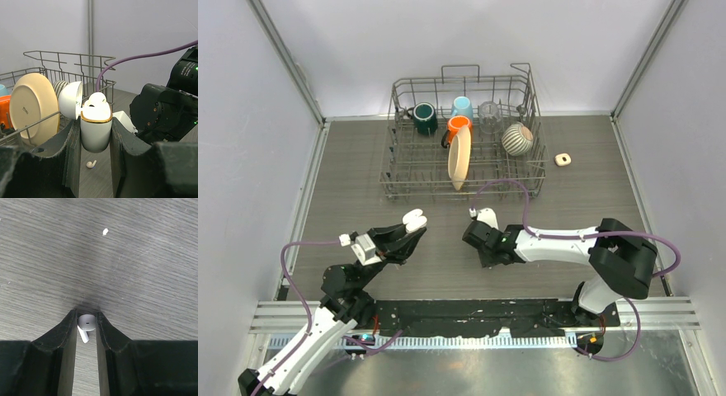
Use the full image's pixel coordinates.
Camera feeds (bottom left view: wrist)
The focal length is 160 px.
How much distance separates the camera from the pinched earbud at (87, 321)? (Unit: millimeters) Estimated at 146 mm.
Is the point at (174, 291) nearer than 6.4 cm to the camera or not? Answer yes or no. no
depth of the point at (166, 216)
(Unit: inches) That's 4.7 in.
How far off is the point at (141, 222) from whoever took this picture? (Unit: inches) Close to 4.8 in.
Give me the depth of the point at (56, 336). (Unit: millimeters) It's roughly 85 mm from the lens.
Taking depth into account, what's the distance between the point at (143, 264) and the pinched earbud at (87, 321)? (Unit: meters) About 0.069 m apart.
